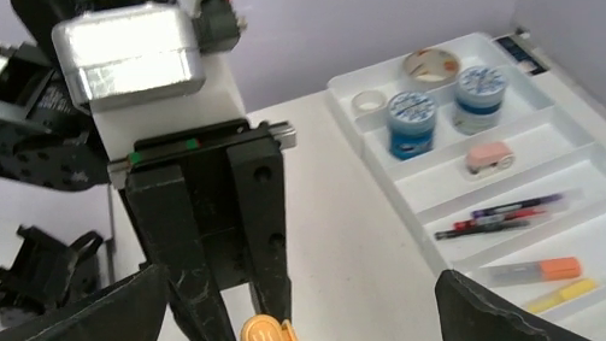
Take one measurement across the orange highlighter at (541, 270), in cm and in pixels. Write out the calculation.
Real span ≈ 10.7 cm
Endpoints: (480, 278), (581, 266)
Apparent span = √((581 - 480)² + (278 - 266)²) = 102 px
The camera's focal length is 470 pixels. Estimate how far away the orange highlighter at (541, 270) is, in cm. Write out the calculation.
Distance from the camera = focal length × real span / apparent span = 470 × 10.7 / 102 = 49.3 cm
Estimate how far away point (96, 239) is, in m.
0.583
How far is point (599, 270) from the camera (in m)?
0.524
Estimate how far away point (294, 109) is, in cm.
74.0
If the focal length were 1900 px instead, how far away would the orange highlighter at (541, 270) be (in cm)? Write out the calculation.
Distance from the camera = focal length × real span / apparent span = 1900 × 10.7 / 102 = 199.3 cm
